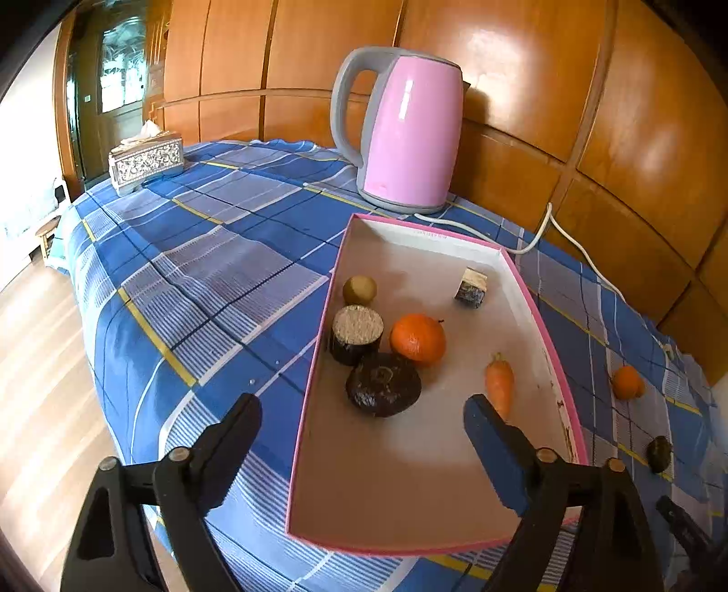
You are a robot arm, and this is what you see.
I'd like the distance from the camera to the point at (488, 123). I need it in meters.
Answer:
Somewhere near 0.380 m.
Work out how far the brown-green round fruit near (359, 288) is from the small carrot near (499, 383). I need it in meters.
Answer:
About 0.128 m, straight-line.
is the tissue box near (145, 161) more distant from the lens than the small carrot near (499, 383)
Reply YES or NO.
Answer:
YES
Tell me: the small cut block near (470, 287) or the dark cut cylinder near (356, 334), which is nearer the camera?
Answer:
It's the dark cut cylinder.
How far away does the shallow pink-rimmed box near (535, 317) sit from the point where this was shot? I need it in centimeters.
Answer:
Maybe 22.1 cm.
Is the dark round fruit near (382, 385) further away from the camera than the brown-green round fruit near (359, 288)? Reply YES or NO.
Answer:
NO
